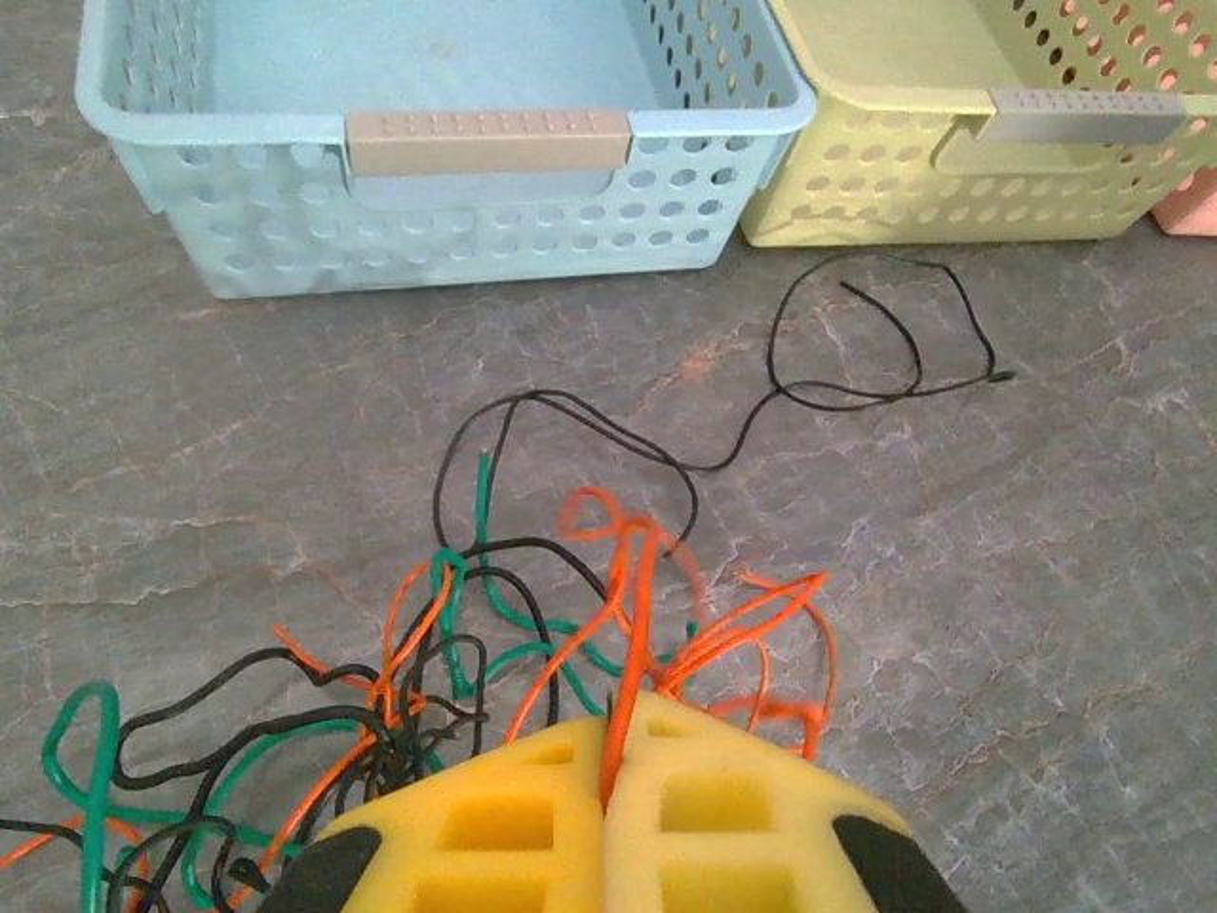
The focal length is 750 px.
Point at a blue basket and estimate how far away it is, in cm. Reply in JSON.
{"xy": [653, 204], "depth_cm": 25.7}
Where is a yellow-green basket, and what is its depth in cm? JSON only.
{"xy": [978, 118], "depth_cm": 25.0}
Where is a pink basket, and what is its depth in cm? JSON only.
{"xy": [1172, 213], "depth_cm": 35.3}
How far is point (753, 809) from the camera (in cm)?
7.0
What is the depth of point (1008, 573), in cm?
26.5
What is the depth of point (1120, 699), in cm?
25.0
